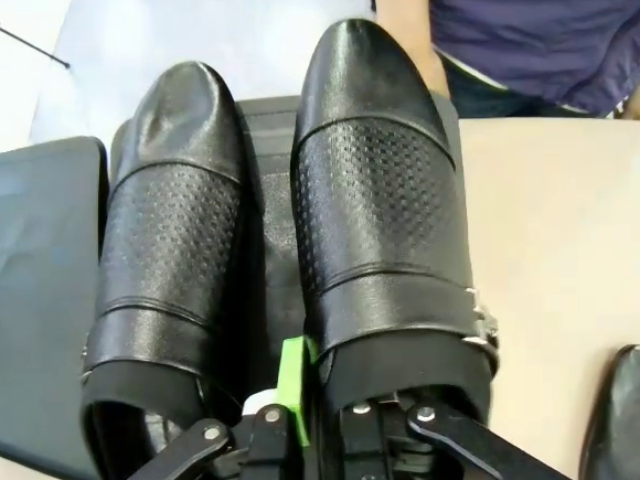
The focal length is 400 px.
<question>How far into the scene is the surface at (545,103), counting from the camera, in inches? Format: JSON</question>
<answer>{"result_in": 14.5}</answer>
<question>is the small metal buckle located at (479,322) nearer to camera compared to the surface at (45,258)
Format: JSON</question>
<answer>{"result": true}</answer>
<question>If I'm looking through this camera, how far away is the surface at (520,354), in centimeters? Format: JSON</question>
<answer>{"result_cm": 29.0}</answer>
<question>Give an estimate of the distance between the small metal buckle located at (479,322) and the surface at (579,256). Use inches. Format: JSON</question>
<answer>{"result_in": 10.3}</answer>
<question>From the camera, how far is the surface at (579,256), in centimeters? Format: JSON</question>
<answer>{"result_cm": 30.6}</answer>
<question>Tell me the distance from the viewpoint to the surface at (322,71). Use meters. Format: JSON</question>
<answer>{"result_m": 0.169}</answer>
